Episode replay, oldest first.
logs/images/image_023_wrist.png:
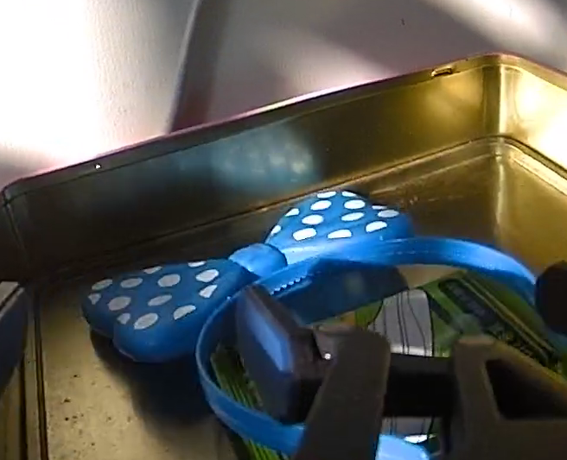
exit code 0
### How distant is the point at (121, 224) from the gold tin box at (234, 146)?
7.2cm.

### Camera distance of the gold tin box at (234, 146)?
33.5cm.

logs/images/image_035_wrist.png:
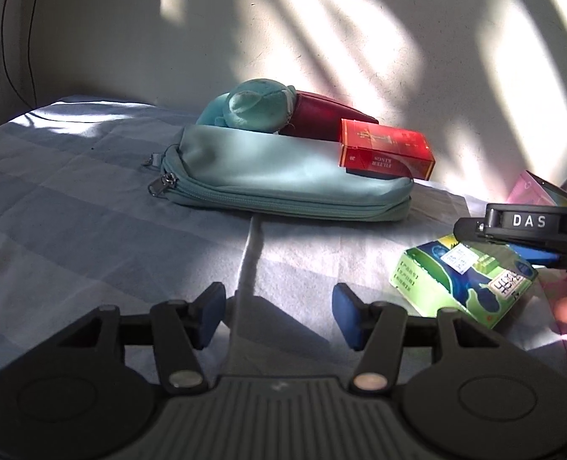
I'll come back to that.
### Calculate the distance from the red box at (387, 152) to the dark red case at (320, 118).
8.1cm.

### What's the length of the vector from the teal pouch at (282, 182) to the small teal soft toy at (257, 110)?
7.8cm.

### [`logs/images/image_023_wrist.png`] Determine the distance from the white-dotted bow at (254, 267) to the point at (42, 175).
11.5cm.

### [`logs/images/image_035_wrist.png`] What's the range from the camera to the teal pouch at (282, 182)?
24.3cm.

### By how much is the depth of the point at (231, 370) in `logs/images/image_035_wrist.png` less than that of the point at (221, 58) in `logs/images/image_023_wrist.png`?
19.4cm.

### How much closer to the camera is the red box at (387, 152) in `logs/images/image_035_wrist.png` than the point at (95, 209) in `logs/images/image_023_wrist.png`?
6.4cm.

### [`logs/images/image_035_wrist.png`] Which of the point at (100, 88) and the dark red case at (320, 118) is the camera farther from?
The point at (100, 88).

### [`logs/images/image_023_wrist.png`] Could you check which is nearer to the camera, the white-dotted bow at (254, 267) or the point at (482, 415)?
The point at (482, 415).

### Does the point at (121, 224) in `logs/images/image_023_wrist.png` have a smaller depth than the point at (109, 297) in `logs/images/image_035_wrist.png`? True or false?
False.

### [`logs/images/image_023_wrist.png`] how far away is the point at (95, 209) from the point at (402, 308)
16.4cm.

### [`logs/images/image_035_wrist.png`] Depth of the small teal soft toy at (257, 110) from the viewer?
26.8cm.

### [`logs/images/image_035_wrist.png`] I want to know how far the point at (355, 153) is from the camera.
26.2cm.

